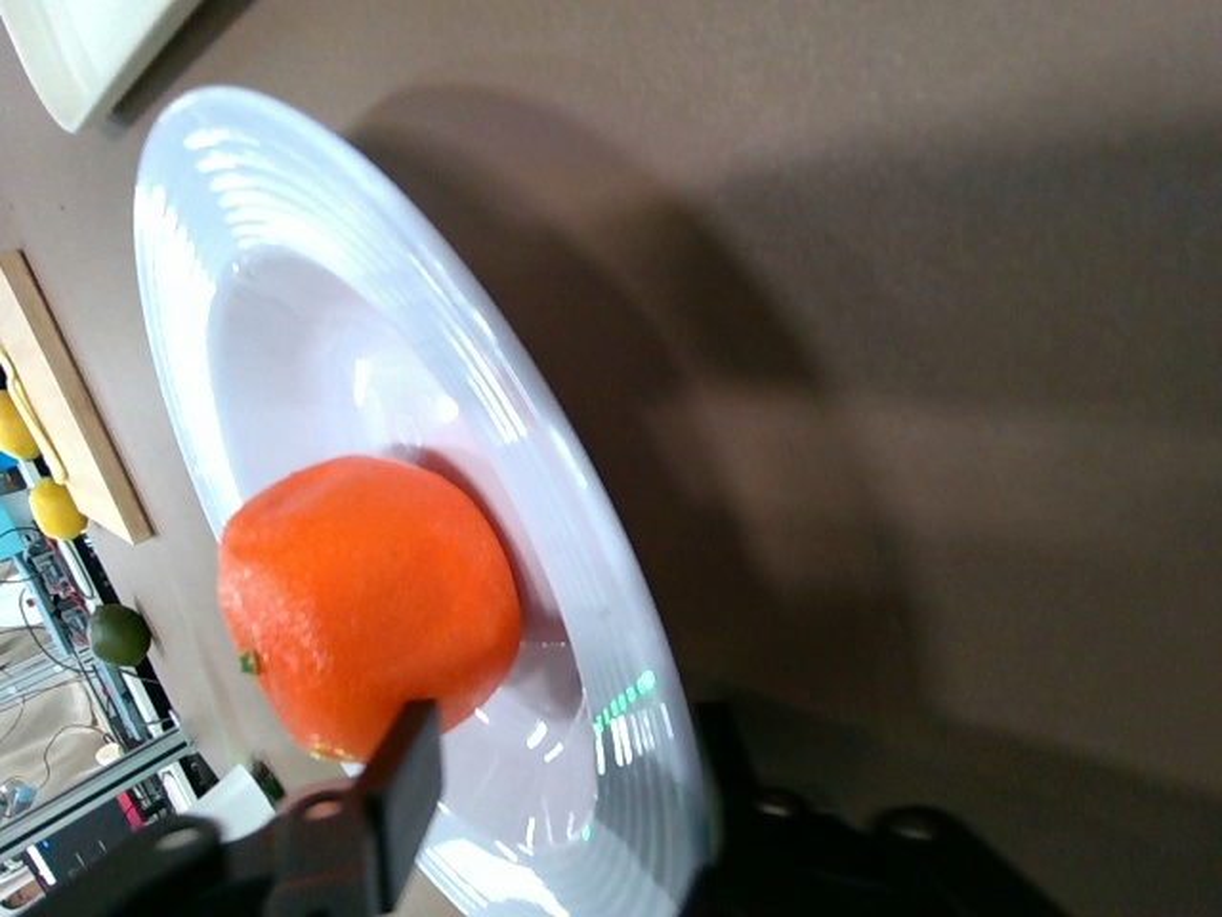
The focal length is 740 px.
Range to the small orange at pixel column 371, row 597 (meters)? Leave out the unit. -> 0.144
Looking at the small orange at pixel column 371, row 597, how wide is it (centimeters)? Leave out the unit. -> 5.8
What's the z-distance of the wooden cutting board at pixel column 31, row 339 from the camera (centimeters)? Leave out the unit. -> 56.7
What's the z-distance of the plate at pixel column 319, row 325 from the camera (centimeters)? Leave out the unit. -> 18.3
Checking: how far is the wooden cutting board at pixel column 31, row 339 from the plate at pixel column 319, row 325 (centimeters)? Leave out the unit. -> 54.3
